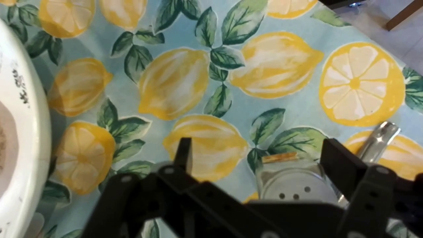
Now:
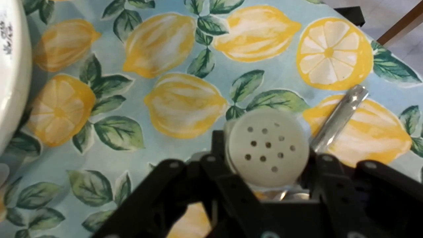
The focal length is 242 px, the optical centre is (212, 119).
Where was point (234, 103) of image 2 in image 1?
[255, 145]
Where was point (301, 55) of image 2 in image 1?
[324, 87]
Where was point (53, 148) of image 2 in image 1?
[82, 196]
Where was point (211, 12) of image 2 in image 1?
[223, 42]
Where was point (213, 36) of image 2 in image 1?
[228, 70]
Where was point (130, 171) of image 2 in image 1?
hidden
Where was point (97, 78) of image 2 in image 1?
[115, 122]
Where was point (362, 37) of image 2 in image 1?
[392, 63]
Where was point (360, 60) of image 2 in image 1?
[390, 91]
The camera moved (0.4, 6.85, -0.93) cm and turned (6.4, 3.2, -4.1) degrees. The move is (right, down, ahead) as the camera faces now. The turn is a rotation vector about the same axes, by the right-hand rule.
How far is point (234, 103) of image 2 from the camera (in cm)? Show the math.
Same point in image 1: (255, 145)
Lens distortion: small
Without the rotation = (255, 145) rotated by (-6.4, -3.2, 4.1) degrees = (239, 175)
Disparity in y = 175 - 103 = 72 px
Pixels from centre = 175 - 119 = 56 px
Depth = (focal length * move down - pixels from centre * move ahead) / disparity = (242 * 6.85 - 56 * (-0.93)) / 72 = (1657.7 - (-52.08)) / 72 = 1709.78 / 72 = 23.7 cm
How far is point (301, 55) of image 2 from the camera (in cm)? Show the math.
Same point in image 1: (324, 87)
Lens distortion: small
Without the rotation = (324, 87) rotated by (-6.4, -3.2, 4.1) degrees = (308, 122)
Disparity in y = 122 - 55 = 67 px
Pixels from centre = 122 - 119 = 3 px
Depth = (focal length * move down - pixels from centre * move ahead) / disparity = (242 * 6.85 - 3 * (-0.93)) / 67 = (1657.7 - (-2.79)) / 67 = 1660.49 / 67 = 24.8 cm
